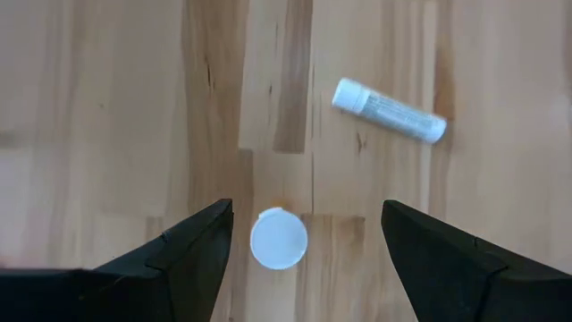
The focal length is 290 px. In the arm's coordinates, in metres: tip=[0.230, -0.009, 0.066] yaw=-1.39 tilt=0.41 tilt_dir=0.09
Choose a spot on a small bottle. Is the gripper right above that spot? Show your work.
Small bottle: pixel (358, 99)
Going straight down, the gripper lands at: (298, 199)
Offset right in the image ≈ 0.037 m
Offset up in the image ≈ 0.063 m
Image right, in the arm's axes = (cos(yaw), sin(yaw)) = (cos(-1.39), sin(-1.39)) = (0.180, -0.984)
Image up, in the arm's axes = (-sin(yaw), cos(yaw)) = (0.984, 0.180)
Move = offset right × image right + offset up × image up = 0.037 × (0.180, -0.984) + 0.063 × (0.984, 0.180) = (0.069, -0.025) m
Goal = tip + move = (0.230, -0.009) + (0.069, -0.025) = (0.299, -0.034) m
Distance to move = √(0.069² + (-0.025)²) = 0.073 m
Lined up (within 0.02 m)? 0.073 ≥ 0.02, so no
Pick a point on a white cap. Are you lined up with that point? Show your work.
White cap: pixel (289, 232)
Going straight down, the gripper lands at: (298, 199)
Offset right in the image ≈ -0.008 m
Offset up in the image ≈ -0.011 m
Image right, in the arm's axes = (cos(yaw), sin(yaw)) = (cos(-1.39), sin(-1.39)) = (0.180, -0.984)
Image up, in the arm's axes = (-sin(yaw), cos(yaw)) = (0.984, 0.180)
Move = offset right × image right + offset up × image up = -0.008 × (0.180, -0.984) + (-0.011) × (0.984, 0.180) = (-0.012, 0.006) m
Goal = tip + move = (0.230, -0.009) + (-0.012, 0.006) = (0.218, -0.003) m
Distance to move = √((-0.012)² + 0.006²) = 0.013 m
Lined up (within 0.02 m)? 0.013 < 0.02, so yes
